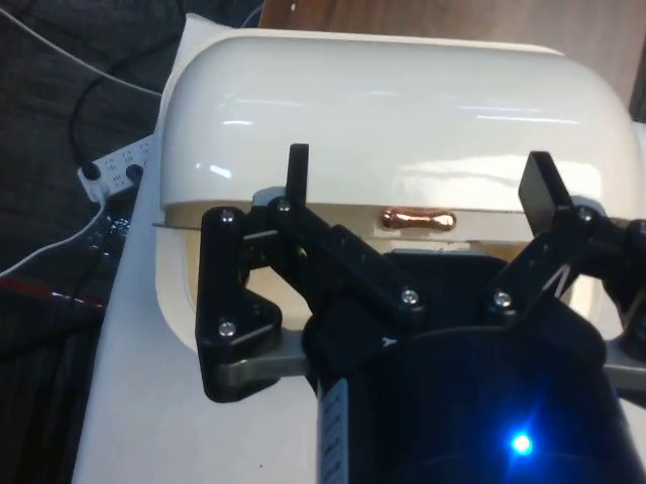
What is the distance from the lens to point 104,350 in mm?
623

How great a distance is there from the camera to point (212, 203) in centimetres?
35.5

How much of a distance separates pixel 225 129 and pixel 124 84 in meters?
1.186

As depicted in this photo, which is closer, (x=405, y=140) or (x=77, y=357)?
(x=405, y=140)

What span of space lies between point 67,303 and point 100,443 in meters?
0.915

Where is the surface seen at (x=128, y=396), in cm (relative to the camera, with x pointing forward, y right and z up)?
(62.0, -19.7, -14.5)

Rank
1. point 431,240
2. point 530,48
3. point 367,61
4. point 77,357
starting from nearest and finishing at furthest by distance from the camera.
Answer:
1. point 431,240
2. point 367,61
3. point 530,48
4. point 77,357

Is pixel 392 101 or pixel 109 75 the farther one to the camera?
pixel 109 75

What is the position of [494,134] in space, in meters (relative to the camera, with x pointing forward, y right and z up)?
(0.378, 0.104, 0.073)

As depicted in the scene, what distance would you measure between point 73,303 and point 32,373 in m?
0.186

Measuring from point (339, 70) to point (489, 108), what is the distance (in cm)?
9.7

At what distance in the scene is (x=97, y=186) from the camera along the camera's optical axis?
1.425 m

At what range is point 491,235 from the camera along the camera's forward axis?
36.1 cm

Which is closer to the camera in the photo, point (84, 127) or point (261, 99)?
point (261, 99)

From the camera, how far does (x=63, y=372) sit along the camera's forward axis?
1.338 m

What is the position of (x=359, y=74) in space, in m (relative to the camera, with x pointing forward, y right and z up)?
(0.389, 0.022, 0.113)

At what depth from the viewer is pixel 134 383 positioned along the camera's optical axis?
0.621 meters

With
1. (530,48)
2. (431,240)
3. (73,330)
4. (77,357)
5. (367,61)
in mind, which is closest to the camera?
(431,240)

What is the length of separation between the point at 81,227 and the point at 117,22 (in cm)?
48.3

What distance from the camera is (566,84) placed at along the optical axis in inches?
15.67

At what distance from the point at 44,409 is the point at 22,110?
2.259ft

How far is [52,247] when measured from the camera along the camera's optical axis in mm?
1444

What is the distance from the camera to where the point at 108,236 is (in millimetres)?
1452
